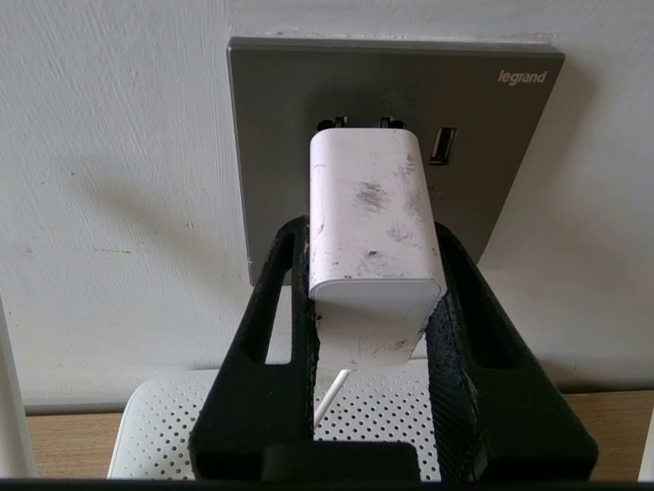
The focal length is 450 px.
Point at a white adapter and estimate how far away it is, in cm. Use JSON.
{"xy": [378, 288], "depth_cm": 9.7}
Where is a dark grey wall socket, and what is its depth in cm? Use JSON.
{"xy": [463, 90], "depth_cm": 11.9}
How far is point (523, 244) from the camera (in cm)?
17.3
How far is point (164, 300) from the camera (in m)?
0.183
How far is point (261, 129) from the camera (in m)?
0.124
